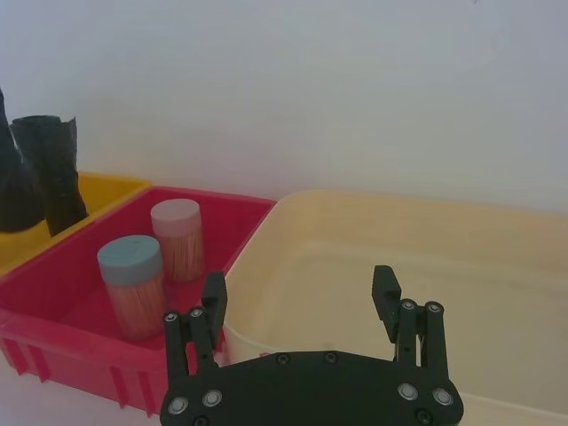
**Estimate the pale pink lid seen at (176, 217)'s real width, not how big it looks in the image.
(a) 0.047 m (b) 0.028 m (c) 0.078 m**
a

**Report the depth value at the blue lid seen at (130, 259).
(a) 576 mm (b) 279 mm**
b

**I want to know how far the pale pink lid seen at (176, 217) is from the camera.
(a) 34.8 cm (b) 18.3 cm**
a

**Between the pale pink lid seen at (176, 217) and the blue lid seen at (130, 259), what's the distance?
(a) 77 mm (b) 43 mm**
a

